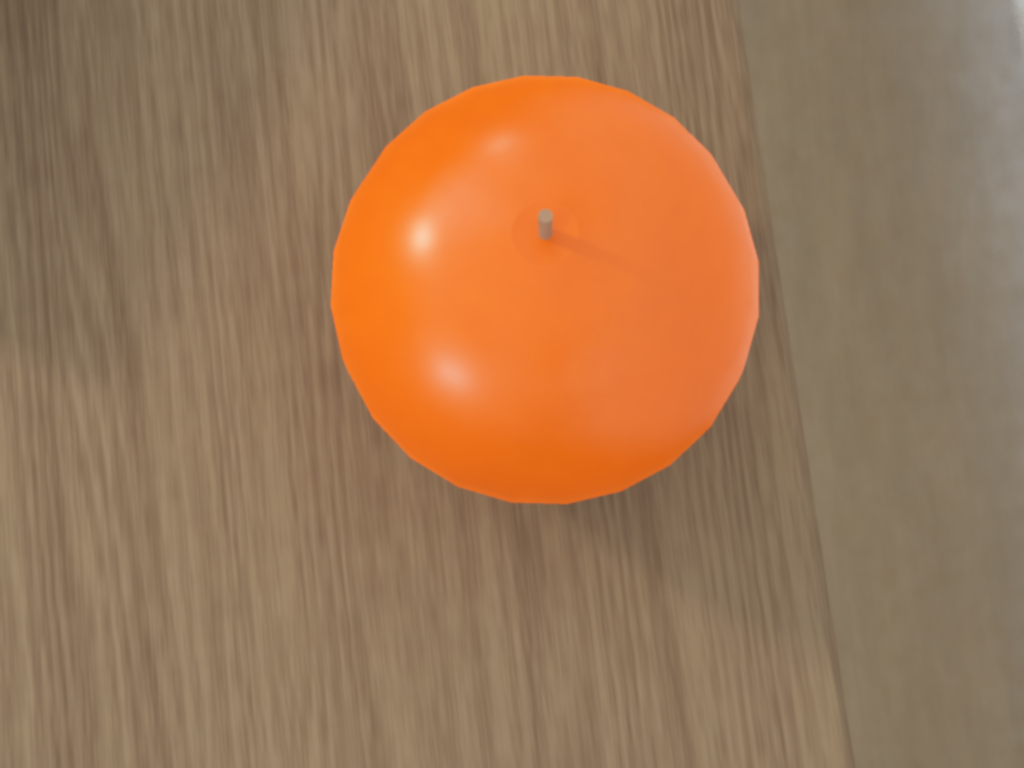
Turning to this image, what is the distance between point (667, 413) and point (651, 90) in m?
0.103

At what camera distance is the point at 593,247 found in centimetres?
33.8

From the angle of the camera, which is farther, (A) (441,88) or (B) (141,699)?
(A) (441,88)

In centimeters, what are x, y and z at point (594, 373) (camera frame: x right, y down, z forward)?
(1.5, -0.2, 33.9)

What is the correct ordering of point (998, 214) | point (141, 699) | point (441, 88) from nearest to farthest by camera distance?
point (141, 699) < point (441, 88) < point (998, 214)

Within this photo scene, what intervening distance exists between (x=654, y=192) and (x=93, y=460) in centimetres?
14.1

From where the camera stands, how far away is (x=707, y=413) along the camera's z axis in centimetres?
36.0

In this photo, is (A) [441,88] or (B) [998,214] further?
(B) [998,214]

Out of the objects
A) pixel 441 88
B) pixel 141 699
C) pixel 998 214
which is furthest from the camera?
pixel 998 214

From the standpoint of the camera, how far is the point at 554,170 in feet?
1.122

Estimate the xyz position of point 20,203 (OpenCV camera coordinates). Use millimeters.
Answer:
(-108, -40, 421)

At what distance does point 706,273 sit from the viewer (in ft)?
1.136

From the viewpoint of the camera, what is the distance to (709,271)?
34.7 centimetres

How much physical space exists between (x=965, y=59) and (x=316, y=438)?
9.23 inches

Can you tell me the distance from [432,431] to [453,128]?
2.20 inches

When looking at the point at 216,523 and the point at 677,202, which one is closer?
the point at 677,202

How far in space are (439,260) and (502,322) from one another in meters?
0.016

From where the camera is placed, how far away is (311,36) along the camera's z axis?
16.88 inches

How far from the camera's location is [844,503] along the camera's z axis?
0.808 m

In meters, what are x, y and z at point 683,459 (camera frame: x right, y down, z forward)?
(0.036, 0.016, 0.407)

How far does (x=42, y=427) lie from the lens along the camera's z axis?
410 millimetres

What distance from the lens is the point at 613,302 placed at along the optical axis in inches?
13.28

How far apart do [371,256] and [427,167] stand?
19 mm
